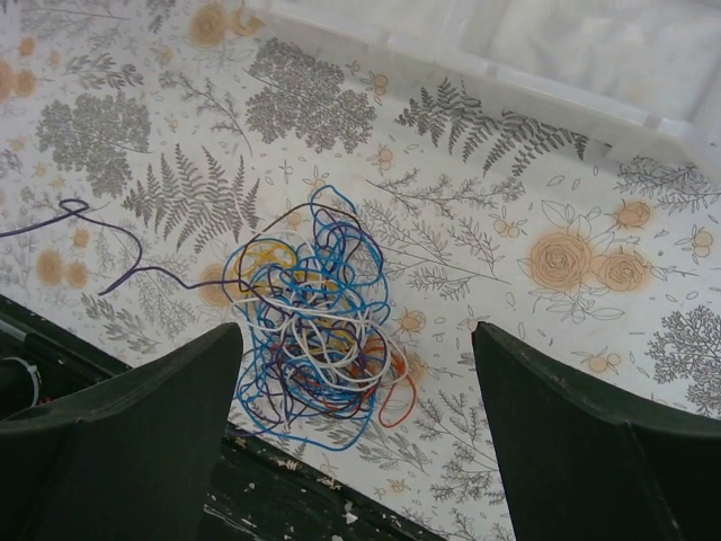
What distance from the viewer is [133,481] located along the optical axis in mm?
79

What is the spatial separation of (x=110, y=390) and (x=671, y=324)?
0.334m

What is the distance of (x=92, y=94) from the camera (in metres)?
0.449

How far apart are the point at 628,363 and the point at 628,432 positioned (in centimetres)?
28.5

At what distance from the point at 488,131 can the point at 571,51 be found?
0.076 meters

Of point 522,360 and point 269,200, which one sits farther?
point 269,200

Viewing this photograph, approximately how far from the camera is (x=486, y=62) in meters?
0.255

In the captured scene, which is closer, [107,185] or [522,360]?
[522,360]

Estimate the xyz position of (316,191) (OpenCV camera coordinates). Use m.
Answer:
(-0.038, -0.071, 0.374)

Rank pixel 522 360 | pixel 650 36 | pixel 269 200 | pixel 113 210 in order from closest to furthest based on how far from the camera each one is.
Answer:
pixel 522 360
pixel 650 36
pixel 269 200
pixel 113 210

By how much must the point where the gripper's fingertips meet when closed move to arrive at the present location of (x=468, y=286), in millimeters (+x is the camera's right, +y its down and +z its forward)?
(83, -10, 188)

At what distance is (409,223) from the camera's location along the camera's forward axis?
0.350 metres

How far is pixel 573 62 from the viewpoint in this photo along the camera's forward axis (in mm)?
308

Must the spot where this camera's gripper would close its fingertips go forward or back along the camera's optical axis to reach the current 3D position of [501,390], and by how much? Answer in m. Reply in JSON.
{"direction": "back", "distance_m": 0.028}

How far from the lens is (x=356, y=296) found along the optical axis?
14.34 inches

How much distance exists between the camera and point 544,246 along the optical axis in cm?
32.0

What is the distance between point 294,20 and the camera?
29.4cm

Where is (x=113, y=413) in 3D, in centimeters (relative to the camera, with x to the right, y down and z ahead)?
(-4.2, 2.3, 7.4)

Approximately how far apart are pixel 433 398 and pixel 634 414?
0.934ft

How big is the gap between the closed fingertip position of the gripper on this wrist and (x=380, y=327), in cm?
21.1

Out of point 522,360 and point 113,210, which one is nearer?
point 522,360

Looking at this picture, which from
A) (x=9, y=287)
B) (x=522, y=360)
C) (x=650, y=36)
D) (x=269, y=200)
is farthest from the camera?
(x=9, y=287)

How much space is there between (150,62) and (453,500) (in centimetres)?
48.0

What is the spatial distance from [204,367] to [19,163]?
0.523m

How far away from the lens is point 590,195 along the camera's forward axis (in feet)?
1.015

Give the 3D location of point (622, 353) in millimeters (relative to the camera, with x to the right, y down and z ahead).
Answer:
(183, 54, 306)

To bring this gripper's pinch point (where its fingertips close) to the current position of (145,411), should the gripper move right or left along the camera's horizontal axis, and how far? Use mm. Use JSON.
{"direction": "left", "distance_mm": 39}
